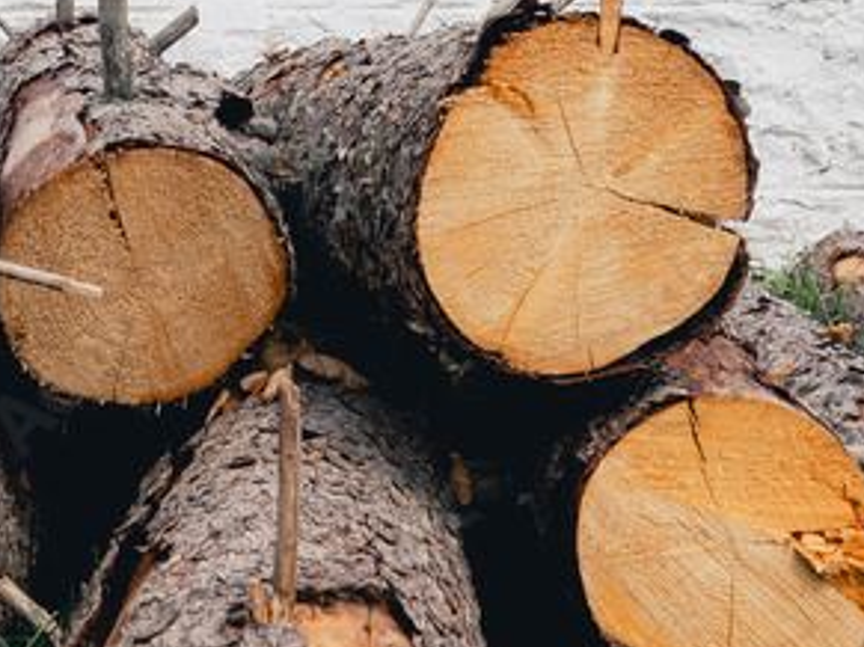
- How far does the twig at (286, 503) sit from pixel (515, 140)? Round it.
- Roughly 38 centimeters in a straight line.
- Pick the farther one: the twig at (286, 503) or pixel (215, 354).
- Pixel (215, 354), it's more distant.
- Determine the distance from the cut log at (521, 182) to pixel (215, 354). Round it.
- I get 31 centimeters.
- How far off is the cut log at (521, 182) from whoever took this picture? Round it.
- The camera is 134 centimeters from the cut log at (521, 182).
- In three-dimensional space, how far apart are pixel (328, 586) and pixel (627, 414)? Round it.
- Around 33 centimeters, point to point.
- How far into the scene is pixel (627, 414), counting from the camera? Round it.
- 138 centimeters.
